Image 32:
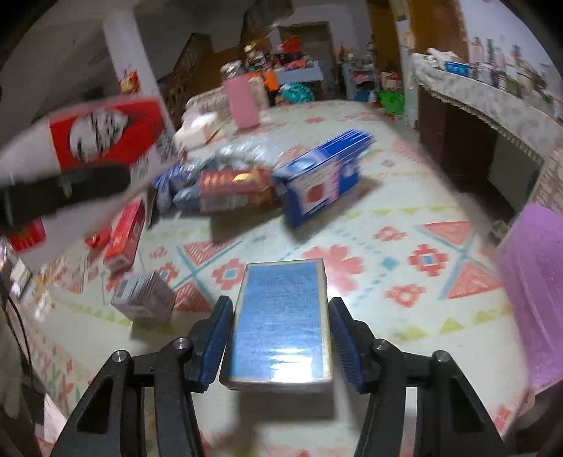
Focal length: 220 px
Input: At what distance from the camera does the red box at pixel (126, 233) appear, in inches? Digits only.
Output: 9.5
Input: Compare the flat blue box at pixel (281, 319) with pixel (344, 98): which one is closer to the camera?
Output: flat blue box at pixel (281, 319)
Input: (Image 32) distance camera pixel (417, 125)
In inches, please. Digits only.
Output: 85.7
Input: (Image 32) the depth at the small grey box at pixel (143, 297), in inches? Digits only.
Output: 5.6
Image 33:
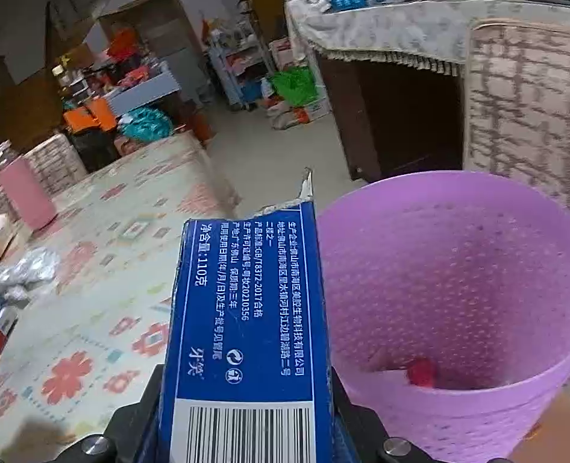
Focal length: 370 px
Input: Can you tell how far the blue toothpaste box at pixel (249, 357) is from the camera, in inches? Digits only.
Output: 3.7
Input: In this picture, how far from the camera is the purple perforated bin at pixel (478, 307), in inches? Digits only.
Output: 12.9
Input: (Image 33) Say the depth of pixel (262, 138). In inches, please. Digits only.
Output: 118.7
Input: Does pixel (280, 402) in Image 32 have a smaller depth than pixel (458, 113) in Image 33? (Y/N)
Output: Y
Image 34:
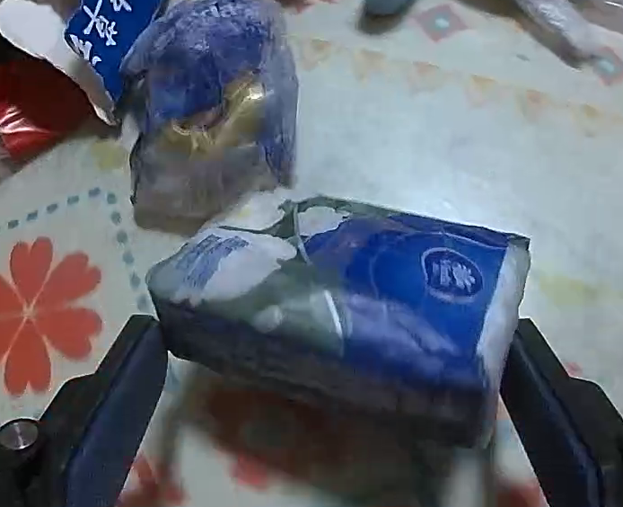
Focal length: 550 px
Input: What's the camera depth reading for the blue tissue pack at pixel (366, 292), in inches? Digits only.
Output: 3.9
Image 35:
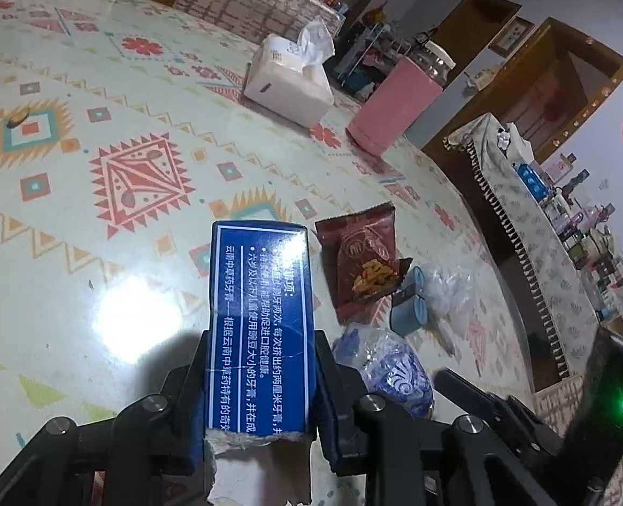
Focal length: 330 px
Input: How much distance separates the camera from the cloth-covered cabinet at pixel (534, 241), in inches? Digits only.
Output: 44.6
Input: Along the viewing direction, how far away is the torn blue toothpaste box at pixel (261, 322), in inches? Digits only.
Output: 3.7
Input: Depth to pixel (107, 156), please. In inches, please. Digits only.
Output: 7.2
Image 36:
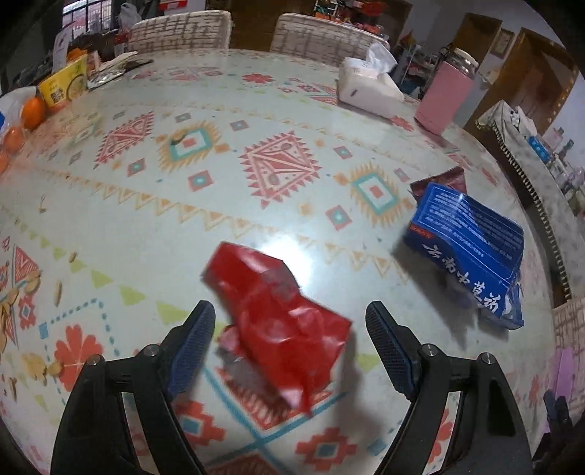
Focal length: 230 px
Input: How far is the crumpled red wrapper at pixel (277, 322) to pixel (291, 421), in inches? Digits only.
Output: 2.5
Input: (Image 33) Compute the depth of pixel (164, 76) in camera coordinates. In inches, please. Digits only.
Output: 111.3
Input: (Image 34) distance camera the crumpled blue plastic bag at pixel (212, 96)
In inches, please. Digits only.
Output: 6.2
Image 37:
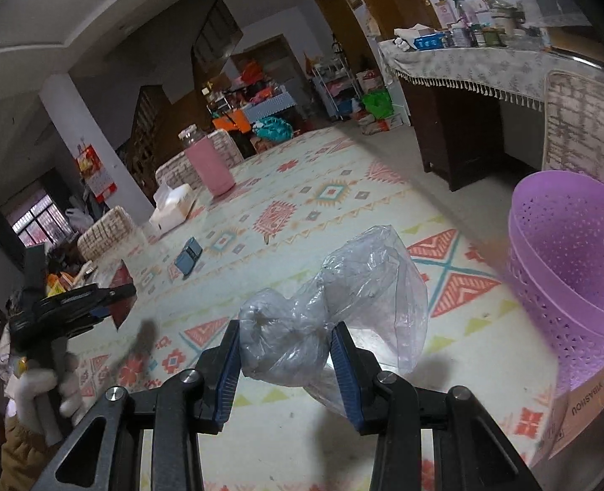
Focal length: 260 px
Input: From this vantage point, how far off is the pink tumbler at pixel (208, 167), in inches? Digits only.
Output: 22.4
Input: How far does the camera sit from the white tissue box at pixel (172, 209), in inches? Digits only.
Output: 22.1
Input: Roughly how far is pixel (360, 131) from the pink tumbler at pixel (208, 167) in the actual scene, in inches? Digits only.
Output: 114.6
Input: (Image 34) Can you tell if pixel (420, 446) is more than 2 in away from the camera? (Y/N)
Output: Y
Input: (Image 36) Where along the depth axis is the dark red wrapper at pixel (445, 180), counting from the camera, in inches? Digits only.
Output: 7.0
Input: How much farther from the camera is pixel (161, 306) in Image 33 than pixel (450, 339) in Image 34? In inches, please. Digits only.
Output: 7.6
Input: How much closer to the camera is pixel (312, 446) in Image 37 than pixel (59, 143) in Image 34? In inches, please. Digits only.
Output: 2.5
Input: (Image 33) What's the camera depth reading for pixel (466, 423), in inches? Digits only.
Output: 5.7
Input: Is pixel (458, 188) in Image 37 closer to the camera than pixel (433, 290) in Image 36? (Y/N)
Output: N
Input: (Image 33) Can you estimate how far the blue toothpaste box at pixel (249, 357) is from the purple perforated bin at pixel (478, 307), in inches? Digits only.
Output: 12.2
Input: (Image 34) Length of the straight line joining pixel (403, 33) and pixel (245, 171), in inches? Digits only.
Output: 3.6
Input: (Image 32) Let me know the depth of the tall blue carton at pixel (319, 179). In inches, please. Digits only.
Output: 7.9
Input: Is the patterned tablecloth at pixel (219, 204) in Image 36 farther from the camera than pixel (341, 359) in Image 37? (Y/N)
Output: Y
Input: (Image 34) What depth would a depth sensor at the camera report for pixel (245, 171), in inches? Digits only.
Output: 6.5
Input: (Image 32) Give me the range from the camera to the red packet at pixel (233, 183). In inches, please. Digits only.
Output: 8.7
